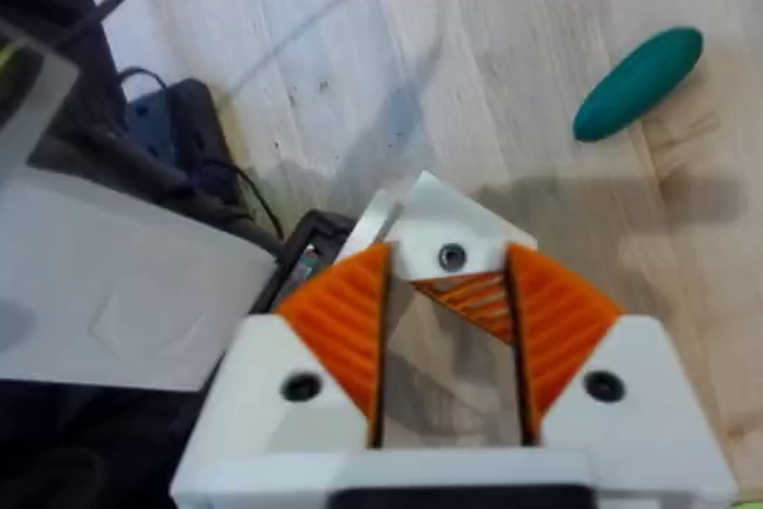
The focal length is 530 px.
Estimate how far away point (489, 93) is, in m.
0.365
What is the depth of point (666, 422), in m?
0.106
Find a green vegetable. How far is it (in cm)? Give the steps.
Location: (653, 70)
Opposite edges: (620, 64), (655, 105)
Span in the image = sqrt((655 - 620)^2 + (105 - 64)^2) = 54 px
Physical span ≈ 3.3 cm
Distance from the camera = focal length * physical span / span in the image = 530 * 3.3 / 54 = 32.4 cm
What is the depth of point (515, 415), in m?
0.384
